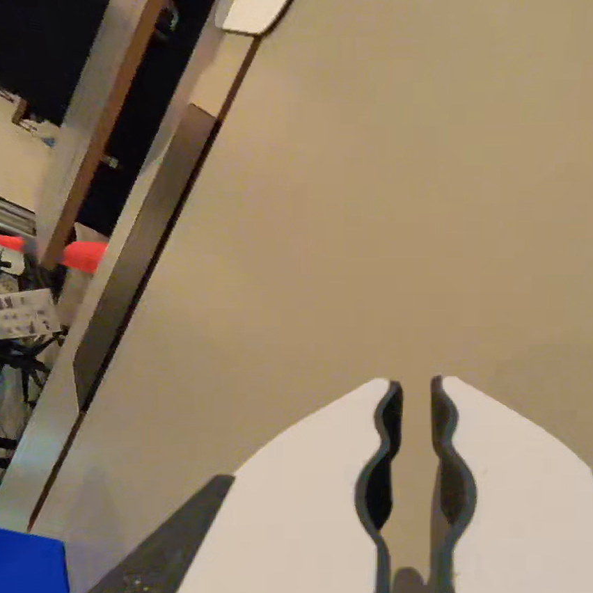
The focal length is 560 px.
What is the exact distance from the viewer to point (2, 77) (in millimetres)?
2870

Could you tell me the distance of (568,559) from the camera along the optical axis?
67 millimetres

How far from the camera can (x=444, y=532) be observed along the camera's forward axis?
0.138 m

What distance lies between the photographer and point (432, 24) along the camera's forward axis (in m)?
0.254

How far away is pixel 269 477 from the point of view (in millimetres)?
94

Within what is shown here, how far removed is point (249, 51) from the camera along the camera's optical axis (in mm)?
457

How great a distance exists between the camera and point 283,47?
15.66 inches

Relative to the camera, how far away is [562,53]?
179 mm

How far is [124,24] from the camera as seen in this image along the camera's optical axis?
5.906 feet

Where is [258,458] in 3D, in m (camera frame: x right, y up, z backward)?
(-0.006, -0.030, -0.100)
